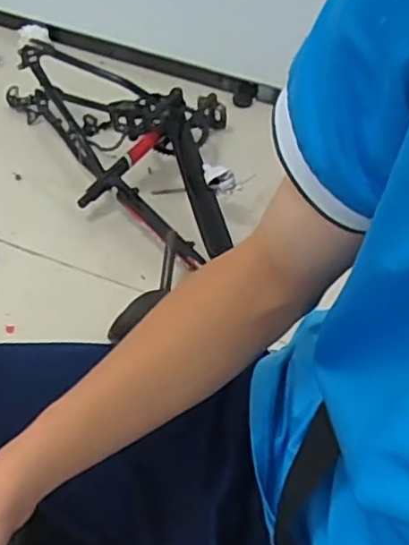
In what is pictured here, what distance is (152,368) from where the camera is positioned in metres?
0.413

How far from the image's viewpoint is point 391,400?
1.149 ft

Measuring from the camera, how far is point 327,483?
423 mm

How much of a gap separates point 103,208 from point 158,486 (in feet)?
3.272

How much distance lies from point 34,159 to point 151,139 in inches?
12.36

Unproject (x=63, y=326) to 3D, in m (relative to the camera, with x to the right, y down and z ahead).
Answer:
(-0.277, 0.106, 1.211)

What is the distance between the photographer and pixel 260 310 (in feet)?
1.417

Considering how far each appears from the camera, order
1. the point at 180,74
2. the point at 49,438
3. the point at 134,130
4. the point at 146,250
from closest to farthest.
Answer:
the point at 49,438, the point at 134,130, the point at 146,250, the point at 180,74

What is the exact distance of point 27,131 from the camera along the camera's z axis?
1.580 meters

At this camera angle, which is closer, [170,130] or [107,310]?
[107,310]

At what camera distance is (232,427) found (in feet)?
1.658

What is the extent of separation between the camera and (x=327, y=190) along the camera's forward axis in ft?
1.125

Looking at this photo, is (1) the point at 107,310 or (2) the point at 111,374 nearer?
(2) the point at 111,374

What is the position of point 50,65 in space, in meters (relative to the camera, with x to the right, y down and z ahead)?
(-0.360, -0.477, 1.468)

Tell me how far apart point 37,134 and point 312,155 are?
4.399 feet

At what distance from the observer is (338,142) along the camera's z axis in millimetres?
331

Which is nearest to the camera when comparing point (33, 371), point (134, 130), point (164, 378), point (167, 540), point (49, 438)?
point (49, 438)

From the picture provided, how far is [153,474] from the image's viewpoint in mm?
508

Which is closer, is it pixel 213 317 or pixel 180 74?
pixel 213 317

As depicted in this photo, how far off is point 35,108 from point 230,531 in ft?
4.451

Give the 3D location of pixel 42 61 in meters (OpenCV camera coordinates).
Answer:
(-0.377, -0.485, 1.462)

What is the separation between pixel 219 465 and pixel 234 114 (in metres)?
1.399

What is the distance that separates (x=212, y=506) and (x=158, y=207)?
102.6 cm
